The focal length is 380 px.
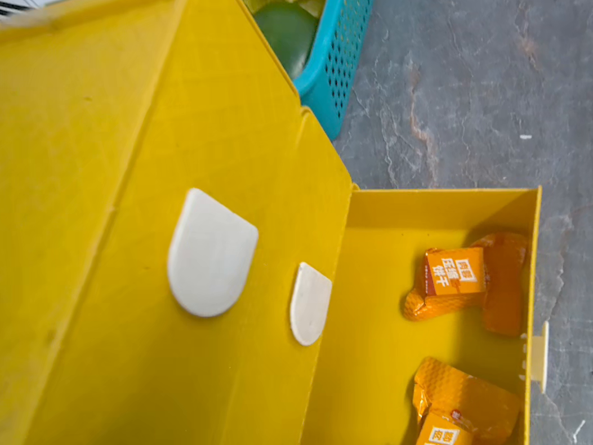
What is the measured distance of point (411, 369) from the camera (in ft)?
0.853

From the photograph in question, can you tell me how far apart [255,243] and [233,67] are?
2.46 inches

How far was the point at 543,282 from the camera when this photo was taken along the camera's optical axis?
243mm

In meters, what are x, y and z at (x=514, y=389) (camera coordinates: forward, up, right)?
(0.224, -0.104, 0.146)

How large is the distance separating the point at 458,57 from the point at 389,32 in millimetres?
84

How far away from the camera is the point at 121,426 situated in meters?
0.119

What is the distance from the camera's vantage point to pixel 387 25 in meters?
0.411

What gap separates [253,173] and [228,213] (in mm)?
29

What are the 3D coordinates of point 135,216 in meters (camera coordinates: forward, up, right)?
(0.123, 0.001, -0.047)

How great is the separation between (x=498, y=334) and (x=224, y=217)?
0.208 metres

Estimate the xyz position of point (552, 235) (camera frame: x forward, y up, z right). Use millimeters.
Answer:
(252, -9, 188)

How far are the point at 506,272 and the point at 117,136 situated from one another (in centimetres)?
23.2

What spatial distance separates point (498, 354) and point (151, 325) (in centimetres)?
22.3

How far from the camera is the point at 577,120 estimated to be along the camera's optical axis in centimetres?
27.5

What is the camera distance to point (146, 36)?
14.7cm

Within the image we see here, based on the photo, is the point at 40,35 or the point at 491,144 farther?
the point at 491,144

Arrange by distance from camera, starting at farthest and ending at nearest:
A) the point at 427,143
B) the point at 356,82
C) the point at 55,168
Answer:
1. the point at 356,82
2. the point at 427,143
3. the point at 55,168

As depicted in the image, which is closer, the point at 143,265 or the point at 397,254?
the point at 143,265

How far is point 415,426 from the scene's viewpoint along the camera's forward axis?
0.244m

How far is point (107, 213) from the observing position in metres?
0.118

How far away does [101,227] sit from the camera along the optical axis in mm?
116

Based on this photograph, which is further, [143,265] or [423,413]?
[423,413]

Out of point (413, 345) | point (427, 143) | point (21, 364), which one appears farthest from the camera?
point (427, 143)
